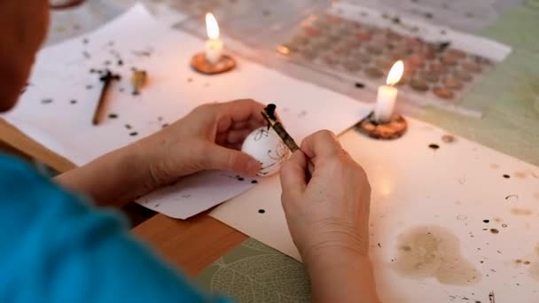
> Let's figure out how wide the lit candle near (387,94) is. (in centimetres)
1.8 centimetres.
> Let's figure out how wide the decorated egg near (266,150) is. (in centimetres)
3.9 centimetres.
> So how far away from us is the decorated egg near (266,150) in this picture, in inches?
32.0 inches.
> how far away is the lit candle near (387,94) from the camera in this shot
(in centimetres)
87.8 centimetres.
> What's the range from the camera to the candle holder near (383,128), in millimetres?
883 millimetres.
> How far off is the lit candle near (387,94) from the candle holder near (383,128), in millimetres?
32 millimetres.
